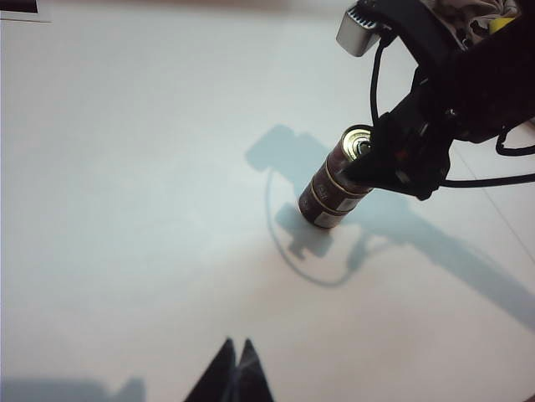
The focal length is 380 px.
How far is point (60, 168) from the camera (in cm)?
34.6
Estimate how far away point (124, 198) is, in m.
0.351
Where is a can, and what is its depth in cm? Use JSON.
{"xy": [331, 196], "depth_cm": 36.4}
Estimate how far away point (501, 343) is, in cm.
40.4
